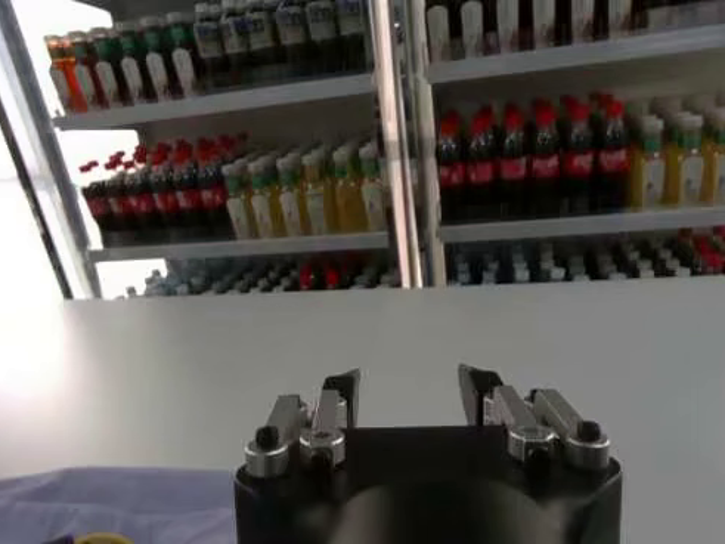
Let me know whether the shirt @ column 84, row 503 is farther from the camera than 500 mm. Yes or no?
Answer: No.
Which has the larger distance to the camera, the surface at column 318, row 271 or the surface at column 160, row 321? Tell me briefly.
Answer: Looks like the surface at column 318, row 271.
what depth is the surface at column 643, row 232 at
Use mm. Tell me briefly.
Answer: About 1216 mm from the camera.
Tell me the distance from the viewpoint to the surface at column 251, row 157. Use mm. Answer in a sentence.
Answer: The camera is 1344 mm from the surface at column 251, row 157.
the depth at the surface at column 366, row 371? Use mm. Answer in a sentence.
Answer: It's roughly 478 mm from the lens.
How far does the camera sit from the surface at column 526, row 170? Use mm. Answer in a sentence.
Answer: That's 1073 mm.
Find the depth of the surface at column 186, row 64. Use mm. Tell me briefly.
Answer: Roughly 1215 mm from the viewpoint.
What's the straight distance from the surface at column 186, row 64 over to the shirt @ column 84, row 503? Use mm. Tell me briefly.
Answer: approx 1103 mm
